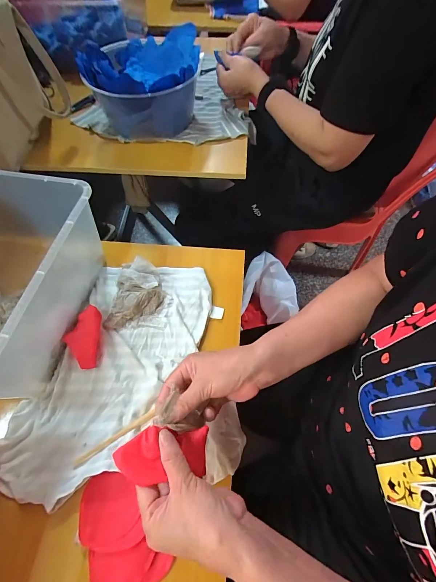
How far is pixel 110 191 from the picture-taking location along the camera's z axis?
1.071 meters

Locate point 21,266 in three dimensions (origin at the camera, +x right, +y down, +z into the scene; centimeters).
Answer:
(-36.5, -4.5, 51.7)

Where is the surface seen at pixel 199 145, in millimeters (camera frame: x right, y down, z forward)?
(-38, -304, 583)

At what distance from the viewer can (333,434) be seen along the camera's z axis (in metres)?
0.368

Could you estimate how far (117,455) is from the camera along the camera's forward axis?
0.921ft

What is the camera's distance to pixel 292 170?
614mm

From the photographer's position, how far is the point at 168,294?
461 mm

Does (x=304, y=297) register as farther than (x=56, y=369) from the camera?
Yes

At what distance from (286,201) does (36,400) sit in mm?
620

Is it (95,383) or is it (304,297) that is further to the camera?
(304,297)

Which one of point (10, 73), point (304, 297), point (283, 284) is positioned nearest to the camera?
point (10, 73)

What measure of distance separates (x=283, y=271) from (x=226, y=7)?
0.988 m

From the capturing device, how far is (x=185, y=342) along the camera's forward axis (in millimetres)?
417

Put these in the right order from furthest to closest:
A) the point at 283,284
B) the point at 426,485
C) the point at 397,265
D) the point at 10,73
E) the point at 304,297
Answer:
the point at 304,297 > the point at 283,284 > the point at 10,73 > the point at 397,265 > the point at 426,485

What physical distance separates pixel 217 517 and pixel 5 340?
263 millimetres

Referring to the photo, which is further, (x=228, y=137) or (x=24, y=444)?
(x=228, y=137)

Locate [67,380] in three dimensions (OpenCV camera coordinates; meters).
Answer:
(-0.214, 0.128, 0.398)

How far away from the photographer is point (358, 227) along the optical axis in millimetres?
756

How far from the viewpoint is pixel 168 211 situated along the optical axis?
4.027 feet

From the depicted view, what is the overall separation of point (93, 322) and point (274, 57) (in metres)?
0.719

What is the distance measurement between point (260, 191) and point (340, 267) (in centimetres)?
58.6

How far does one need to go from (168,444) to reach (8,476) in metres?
0.224

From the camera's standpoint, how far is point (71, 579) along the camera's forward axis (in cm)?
32.9
